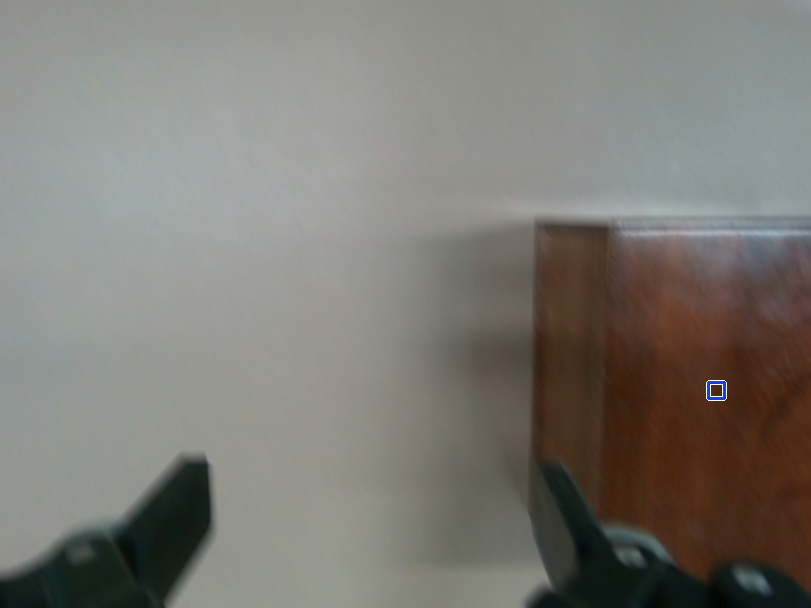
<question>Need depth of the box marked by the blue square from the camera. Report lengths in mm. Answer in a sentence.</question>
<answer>In camera coordinates, the box marked by the blue square has a depth of 414 mm.</answer>
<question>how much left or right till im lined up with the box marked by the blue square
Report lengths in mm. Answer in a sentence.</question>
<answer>For the fingers to line up with the box marked by the blue square, the hand should shift 244 mm right.</answer>
